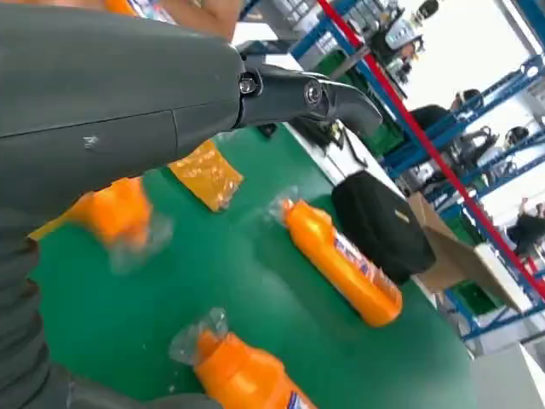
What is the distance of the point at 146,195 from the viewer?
47.4cm

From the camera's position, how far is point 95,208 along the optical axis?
1.205ft

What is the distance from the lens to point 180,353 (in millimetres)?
343

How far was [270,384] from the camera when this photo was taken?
33.6 centimetres

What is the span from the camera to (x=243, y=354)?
0.34 m

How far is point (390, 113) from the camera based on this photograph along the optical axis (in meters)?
2.70

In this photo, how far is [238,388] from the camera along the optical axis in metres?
0.32

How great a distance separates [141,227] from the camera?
43.8 cm

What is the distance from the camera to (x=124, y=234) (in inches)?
16.29
